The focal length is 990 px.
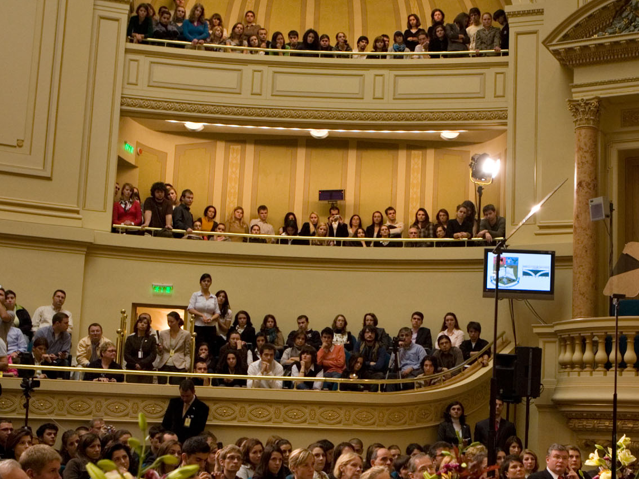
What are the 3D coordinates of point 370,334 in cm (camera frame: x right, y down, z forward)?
(59, 111, 1153)

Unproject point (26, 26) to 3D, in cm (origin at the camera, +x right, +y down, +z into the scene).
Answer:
(-366, -267, 1276)

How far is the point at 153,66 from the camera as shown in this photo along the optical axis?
13.5 meters

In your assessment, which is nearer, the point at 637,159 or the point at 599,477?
the point at 599,477

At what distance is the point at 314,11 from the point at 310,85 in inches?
93.6

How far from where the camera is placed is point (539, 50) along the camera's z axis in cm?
1258

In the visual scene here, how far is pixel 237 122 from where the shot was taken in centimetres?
1369

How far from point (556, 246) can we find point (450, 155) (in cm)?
342

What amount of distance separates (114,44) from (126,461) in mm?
9012

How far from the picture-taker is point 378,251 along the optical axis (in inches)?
505

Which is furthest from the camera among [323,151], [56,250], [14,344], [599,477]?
[323,151]

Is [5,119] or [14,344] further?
[5,119]

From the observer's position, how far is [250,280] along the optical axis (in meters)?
12.9

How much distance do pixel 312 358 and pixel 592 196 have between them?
12.2ft

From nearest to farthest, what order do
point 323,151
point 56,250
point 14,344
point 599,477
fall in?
1. point 599,477
2. point 14,344
3. point 56,250
4. point 323,151

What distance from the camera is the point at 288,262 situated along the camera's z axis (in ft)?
42.5

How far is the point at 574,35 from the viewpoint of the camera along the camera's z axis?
11.6 meters

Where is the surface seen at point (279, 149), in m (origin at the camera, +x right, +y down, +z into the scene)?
(-0.60, -1.37, 15.26)

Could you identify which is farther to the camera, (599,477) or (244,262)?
(244,262)

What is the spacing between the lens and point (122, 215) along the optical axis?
42.8 ft

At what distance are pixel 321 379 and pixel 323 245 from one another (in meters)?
3.66

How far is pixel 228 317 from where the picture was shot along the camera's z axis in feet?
38.3

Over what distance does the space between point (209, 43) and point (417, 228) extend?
153 inches
